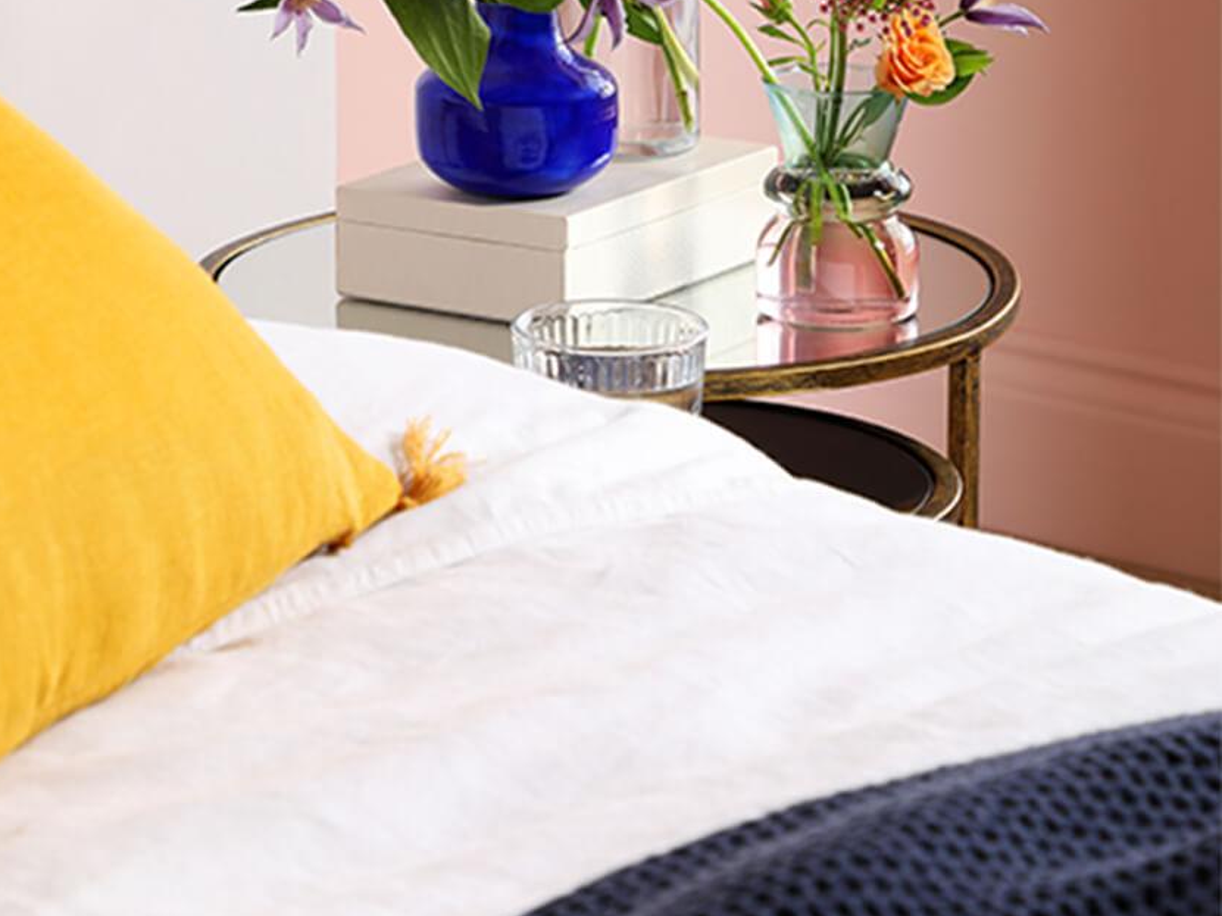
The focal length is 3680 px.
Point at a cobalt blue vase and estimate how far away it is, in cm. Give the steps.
Pixel: (521, 115)
Edge pixels: (421, 156), (611, 75)
Apparent size = sqrt((611 - 421)^2 + (156 - 75)^2) = 207 px
Actual size: about 10.6 cm
Distance from the camera = focal length * actual size / apparent size = 3680 * 10.6 / 207 = 188.4 cm
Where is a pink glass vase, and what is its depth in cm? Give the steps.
Pixel: (835, 212)
Edge pixels: (831, 91), (840, 328)
Apparent size = sqrt((840 - 831)^2 + (328 - 91)^2) = 237 px
Actual size: about 12.5 cm
Distance from the camera = focal length * actual size / apparent size = 3680 * 12.5 / 237 = 194.1 cm
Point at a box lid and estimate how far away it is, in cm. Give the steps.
Pixel: (571, 212)
Edge pixels: (337, 216), (774, 163)
Apparent size = sqrt((774 - 337)^2 + (216 - 163)^2) = 440 px
Actual size: about 22.9 cm
Distance from the camera = focal length * actual size / apparent size = 3680 * 22.9 / 440 = 191.5 cm
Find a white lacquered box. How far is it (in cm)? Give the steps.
Pixel: (553, 234)
Edge pixels: (337, 259), (765, 212)
Apparent size = sqrt((765 - 337)^2 + (259 - 212)^2) = 431 px
Actual size: about 22.3 cm
Distance from the camera = focal length * actual size / apparent size = 3680 * 22.3 / 431 = 190.4 cm
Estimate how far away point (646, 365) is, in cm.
173.4
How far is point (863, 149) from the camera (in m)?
1.945
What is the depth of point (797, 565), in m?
1.403
